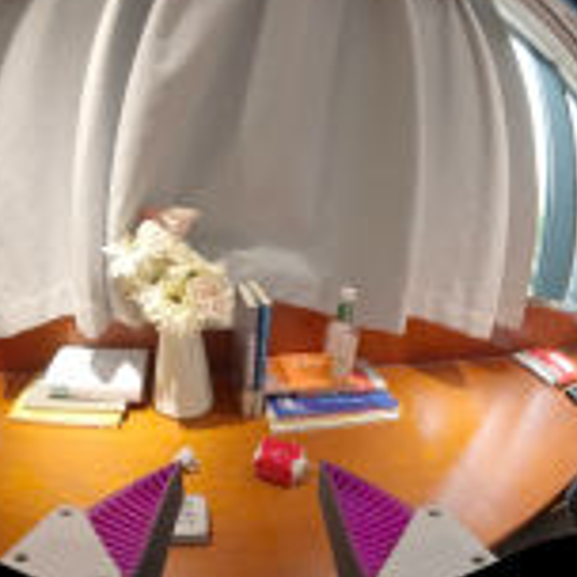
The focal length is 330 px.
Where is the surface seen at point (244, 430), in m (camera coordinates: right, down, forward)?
(-0.079, 0.269, 0.587)

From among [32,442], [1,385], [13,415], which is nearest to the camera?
[32,442]

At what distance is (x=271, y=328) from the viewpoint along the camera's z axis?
2.543 ft

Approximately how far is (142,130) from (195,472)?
1.893 feet

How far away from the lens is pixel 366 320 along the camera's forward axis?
0.734 m

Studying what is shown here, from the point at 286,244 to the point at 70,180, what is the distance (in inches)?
19.94

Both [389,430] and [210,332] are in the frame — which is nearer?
[389,430]

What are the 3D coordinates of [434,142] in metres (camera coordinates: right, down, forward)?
(0.380, -0.384, 0.729)

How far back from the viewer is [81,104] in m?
0.433

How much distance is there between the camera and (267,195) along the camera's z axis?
699 millimetres

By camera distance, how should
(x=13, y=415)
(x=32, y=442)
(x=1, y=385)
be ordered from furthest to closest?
1. (x=1, y=385)
2. (x=13, y=415)
3. (x=32, y=442)

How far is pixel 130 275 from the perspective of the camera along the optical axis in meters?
0.481

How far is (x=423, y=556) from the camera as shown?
0.213 feet

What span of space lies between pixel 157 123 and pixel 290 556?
69.6 centimetres

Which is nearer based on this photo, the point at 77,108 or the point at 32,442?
the point at 32,442

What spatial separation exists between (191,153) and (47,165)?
0.312m

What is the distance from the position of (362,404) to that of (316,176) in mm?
508

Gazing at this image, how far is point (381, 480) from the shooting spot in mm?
487

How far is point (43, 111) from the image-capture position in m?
0.465

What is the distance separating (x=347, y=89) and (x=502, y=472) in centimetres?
87.6

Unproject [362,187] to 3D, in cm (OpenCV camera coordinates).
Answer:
(16.4, -22.2, 69.1)

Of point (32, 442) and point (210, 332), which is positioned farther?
point (210, 332)

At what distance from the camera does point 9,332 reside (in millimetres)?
495
